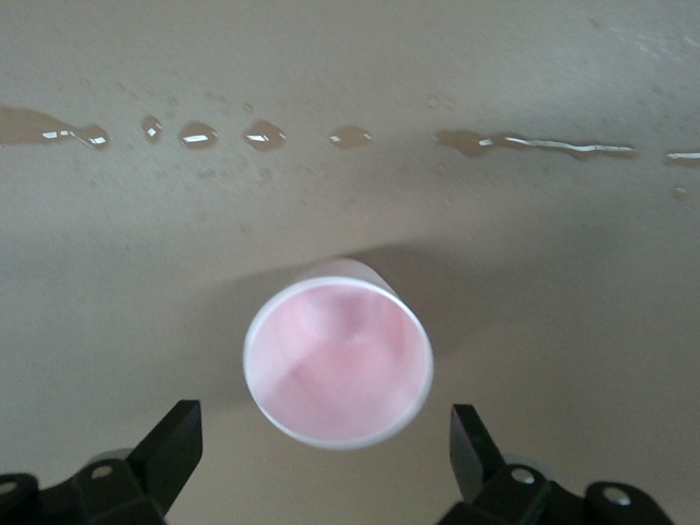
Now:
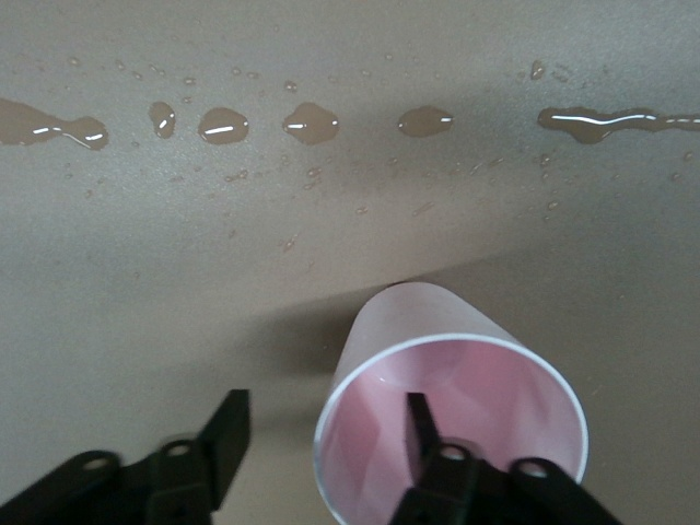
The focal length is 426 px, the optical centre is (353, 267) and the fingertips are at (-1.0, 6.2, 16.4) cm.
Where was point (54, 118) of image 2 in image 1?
[67, 125]
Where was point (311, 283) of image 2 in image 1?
[262, 258]
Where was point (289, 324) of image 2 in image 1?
[245, 289]
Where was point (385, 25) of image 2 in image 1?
[320, 65]
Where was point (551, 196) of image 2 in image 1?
[445, 195]
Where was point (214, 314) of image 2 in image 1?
[188, 281]
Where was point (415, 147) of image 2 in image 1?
[343, 156]
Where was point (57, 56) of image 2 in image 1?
[72, 79]
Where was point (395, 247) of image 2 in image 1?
[327, 231]
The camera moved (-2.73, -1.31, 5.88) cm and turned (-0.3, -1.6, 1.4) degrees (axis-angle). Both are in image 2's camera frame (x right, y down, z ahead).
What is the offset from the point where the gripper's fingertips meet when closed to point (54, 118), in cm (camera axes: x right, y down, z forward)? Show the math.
Same point in image 1: (67, 125)
Lens distortion: small
Corrected for the turn = (67, 125) rotated by (0.3, 1.6, -1.4) degrees = (80, 132)
Shift in x = 80 - 54 = 26 px
Pixels from centre = 80 - 353 = -273 px
Depth = (focal length * move right - pixels from centre * move ahead) / shift = (426 * (-2.73) - (-273) * 5.88) / 26 = (-1162.98 - (-1605.24)) / 26 = 442.26 / 26 = 17.0 cm
Right of the camera: about -12.1 cm
Down from the camera: about -6.0 cm
Offset = (right, down, depth) - fingertips = (-12.1, -6.0, 17.0) - (-1.0, 6.2, 16.4) = (-11.1, -12.2, 0.6) cm
If I closed now, would that point be between the fingertips? no
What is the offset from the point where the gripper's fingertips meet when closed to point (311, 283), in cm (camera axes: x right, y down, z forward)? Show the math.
Same point in image 1: (262, 258)
Lens distortion: small
Corrected for the turn = (262, 258) rotated by (0.3, 1.6, -1.4) degrees = (274, 258)
Shift in x = 274 - 311 = -37 px
Pixels from centre = 274 - 353 = -79 px
Depth = (focal length * move right - pixels from centre * move ahead) / shift = (426 * (-2.73) - (-79) * 5.88) / (-37) = (-1162.98 - (-464.52)) / (-37) = -698.46 / (-37) = 18.9 cm
Right of the camera = (x - centre x) * depth / focal length = (311 - 353) * 18.9 / 426 = -1.9 cm
Down from the camera = (y - centre y) * depth / focal length = (283 - 267) * 18.9 / 426 = 0.7 cm
Offset = (right, down, depth) - fingertips = (-1.9, 0.7, 18.9) - (-1.0, 6.2, 16.4) = (-0.9, -5.5, 2.5) cm
If I closed now, would that point be between the fingertips? no
